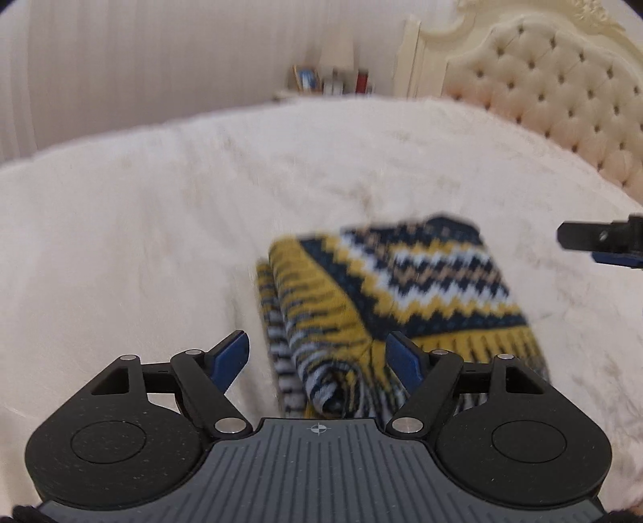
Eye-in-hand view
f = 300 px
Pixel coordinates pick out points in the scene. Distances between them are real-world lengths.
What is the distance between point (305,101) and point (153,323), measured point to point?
62.5 centimeters.
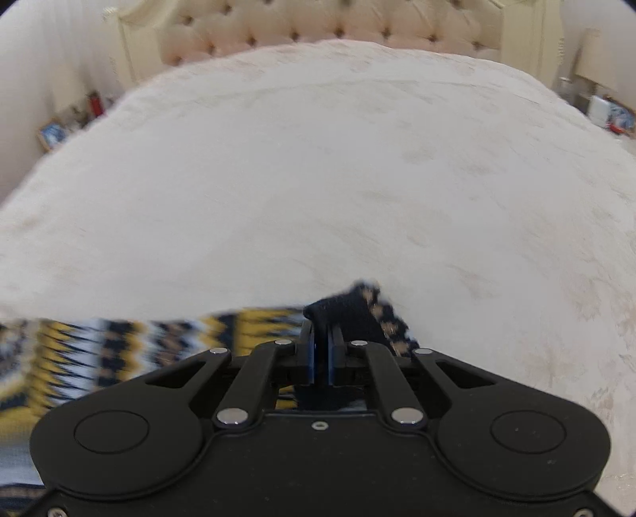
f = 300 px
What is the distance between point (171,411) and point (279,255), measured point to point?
23.2 centimeters.
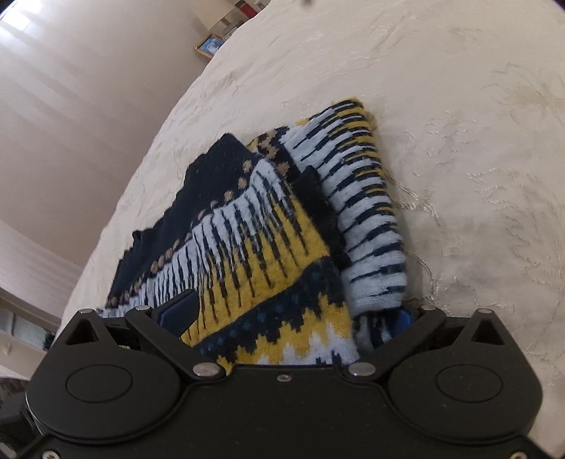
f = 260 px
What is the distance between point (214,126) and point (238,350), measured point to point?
28.1 centimeters.
